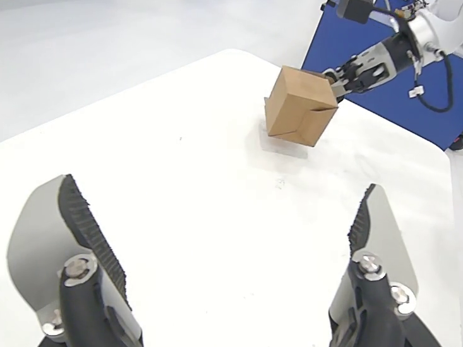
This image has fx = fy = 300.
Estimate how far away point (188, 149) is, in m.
0.453
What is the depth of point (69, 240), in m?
0.089
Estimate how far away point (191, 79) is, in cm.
60.7
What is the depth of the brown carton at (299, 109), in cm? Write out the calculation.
Actual size ≈ 11.3 cm
Opposite edges: (292, 141), (308, 73)
Apparent size = √((308 - 292)² + (141 - 73)²) = 70 px
Distance from the camera = focal length × actual size / apparent size = 300 × 11.3 / 70 = 48.4 cm
